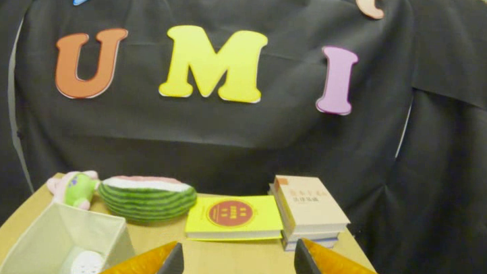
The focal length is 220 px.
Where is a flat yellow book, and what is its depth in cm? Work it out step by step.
Position in the image: (233, 216)
Endpoints: (186, 219), (279, 217)
Size in pixels = √((279 − 186)² + (219 − 217)²) = 93 px
Physical size ≈ 26.7 cm
Depth = focal length × physical size ÷ size in pixels = 220 × 26.7 ÷ 93 = 63.2 cm
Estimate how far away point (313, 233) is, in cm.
53.2
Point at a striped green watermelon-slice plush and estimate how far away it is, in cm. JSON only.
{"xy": [147, 196], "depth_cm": 52.6}
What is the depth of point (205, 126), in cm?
76.3
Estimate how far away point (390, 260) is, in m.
0.826
